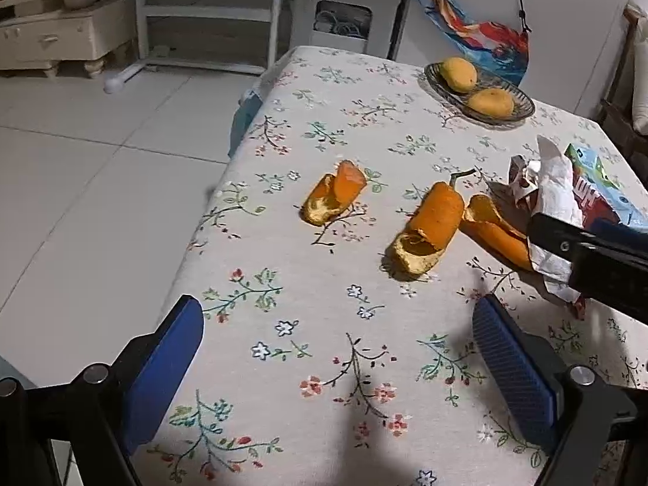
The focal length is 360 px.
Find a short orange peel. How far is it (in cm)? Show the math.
Position in the image: (333, 195)
Edge pixels: (310, 223), (358, 166)
Apparent span = √((358 − 310)² + (223 − 166)²) = 75 px
Physical span ≈ 5.1 cm
Distance from the camera = focal length × physical span ÷ apparent span = 360 × 5.1 ÷ 75 = 24.5 cm
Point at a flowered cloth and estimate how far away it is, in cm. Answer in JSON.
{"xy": [315, 348], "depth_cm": 16.9}
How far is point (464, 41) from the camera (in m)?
1.076
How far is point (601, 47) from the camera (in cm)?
102.5
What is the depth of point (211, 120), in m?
1.089
